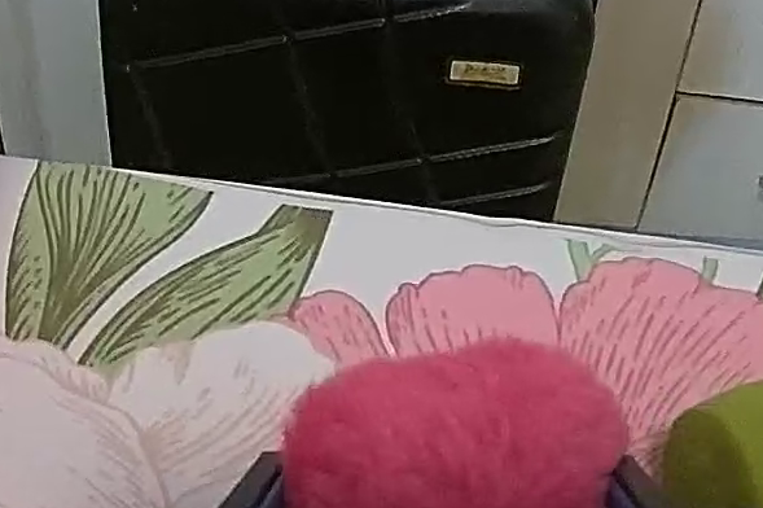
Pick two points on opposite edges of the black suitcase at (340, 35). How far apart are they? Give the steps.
Actual size ~ 33.9 cm
Edge pixels: (100, 5), (586, 66)
Size in the image = sqrt((586 - 100)**2 + (66 - 5)**2) = 490 px
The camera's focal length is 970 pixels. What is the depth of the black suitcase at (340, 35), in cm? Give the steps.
Distance = focal length * actual size / size in the image = 970 * 33.9 / 490 = 67.1 cm
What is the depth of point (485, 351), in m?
0.149
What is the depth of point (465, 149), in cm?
67.9
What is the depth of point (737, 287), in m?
0.227
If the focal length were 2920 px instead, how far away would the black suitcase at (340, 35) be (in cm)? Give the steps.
Distance = focal length * actual size / size in the image = 2920 * 33.9 / 490 = 202.0 cm
